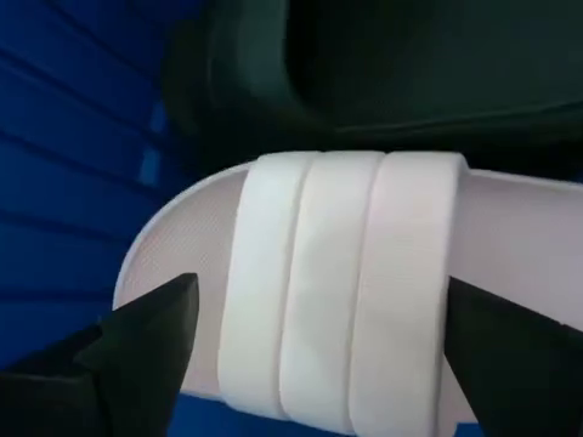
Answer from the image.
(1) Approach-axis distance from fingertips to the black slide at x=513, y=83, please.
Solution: 0.034 m.
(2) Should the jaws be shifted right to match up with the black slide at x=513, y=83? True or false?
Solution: True.
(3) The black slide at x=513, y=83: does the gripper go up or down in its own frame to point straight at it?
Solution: Up.
